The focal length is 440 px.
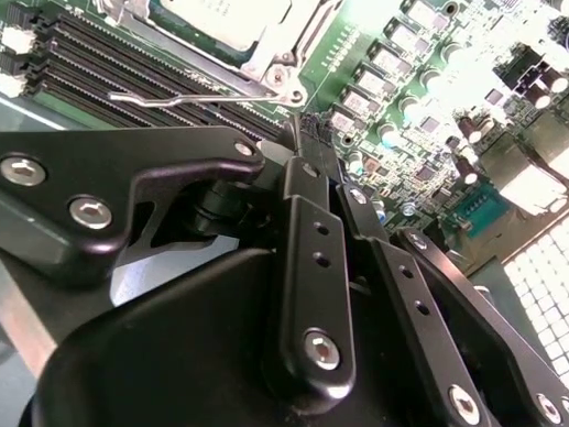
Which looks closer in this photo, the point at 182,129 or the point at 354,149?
the point at 182,129

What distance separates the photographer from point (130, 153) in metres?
0.092

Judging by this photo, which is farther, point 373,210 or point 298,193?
point 373,210

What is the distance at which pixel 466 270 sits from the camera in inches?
8.63

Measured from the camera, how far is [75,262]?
7.0cm

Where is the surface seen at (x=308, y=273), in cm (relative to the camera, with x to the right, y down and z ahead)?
(0.5, 1.2, 8.4)

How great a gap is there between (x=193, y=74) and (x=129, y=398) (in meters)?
0.156

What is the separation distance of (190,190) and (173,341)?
0.177 feet

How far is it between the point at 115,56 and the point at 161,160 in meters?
0.109

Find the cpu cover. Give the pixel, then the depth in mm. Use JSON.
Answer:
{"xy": [296, 33], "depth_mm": 171}

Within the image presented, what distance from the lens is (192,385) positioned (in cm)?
6.1

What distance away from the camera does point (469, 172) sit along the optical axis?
0.203 m

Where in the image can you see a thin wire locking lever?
[186,98]

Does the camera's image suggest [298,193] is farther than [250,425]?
Yes

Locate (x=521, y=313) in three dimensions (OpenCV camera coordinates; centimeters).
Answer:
(9.9, 4.2, 18.3)

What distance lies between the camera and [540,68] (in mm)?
173

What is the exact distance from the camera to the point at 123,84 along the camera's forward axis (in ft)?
0.616

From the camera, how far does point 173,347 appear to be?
0.213 ft

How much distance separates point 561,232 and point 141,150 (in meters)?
0.172
